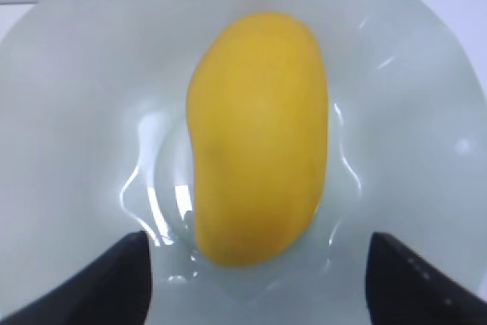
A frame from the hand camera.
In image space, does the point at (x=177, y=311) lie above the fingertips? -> No
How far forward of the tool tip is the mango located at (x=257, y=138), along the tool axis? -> Approx. 4.6 centimeters
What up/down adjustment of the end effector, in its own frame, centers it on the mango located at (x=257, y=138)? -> 2.7 centimeters up
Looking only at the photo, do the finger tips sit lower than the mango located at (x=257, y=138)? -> Yes
